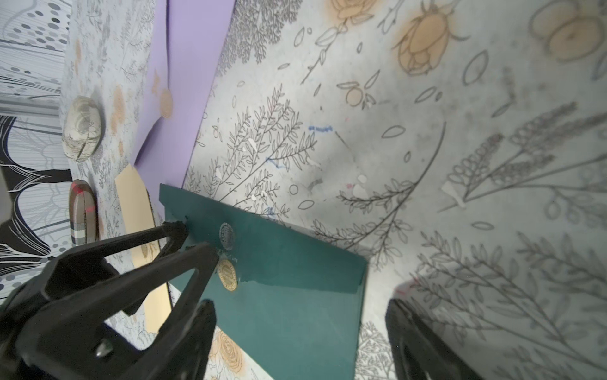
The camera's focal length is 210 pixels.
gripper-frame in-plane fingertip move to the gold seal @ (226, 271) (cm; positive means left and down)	6.1, 4.4
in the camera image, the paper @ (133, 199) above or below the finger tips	above
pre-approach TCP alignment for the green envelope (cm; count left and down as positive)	0.8, 3.9
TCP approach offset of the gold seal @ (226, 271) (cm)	6.4
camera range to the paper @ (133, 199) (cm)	28.7
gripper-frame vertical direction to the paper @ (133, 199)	down
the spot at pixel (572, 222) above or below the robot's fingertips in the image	above
